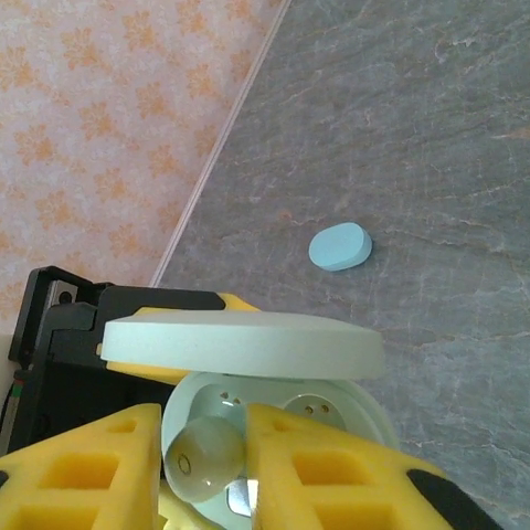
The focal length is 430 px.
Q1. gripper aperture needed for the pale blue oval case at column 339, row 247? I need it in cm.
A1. 4.2 centimetres

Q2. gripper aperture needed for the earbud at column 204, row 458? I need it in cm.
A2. 1.8 centimetres

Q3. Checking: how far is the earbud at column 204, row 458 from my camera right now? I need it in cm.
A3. 8.7 centimetres

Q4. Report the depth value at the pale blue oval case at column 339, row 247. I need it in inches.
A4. 16.4 inches

